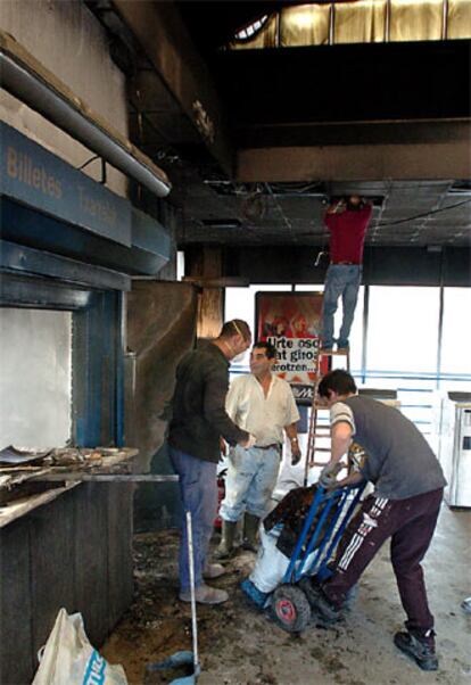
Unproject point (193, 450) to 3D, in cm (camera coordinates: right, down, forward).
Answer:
(-22, 58, 284)

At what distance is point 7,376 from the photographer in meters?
1.95

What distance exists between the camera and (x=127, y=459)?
233 cm

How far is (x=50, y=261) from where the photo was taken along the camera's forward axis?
1836mm

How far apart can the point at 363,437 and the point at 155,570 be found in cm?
166

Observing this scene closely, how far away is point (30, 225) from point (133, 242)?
56 cm

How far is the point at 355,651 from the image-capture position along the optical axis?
256 cm

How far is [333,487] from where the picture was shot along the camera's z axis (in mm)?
2670

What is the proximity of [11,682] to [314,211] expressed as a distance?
513cm

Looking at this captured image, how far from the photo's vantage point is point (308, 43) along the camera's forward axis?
148 inches

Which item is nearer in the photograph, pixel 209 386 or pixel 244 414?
pixel 209 386

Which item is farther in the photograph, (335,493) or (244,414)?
(244,414)

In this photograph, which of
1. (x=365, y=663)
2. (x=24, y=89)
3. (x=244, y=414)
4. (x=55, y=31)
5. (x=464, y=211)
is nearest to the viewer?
(x=24, y=89)

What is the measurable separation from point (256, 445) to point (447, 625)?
1.49 meters

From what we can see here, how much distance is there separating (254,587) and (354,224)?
3106mm

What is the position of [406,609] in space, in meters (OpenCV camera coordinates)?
(0.83, 1.29, 2.55)

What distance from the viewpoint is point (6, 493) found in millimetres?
1686

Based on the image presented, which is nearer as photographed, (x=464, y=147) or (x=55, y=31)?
(x=55, y=31)

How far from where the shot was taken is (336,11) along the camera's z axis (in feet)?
12.0

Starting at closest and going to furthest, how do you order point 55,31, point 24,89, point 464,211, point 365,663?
point 24,89 < point 55,31 < point 365,663 < point 464,211

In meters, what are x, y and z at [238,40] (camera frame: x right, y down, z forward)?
(0.02, -2.13, 3.71)

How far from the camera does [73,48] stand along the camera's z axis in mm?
2160

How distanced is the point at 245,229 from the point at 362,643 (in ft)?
17.7
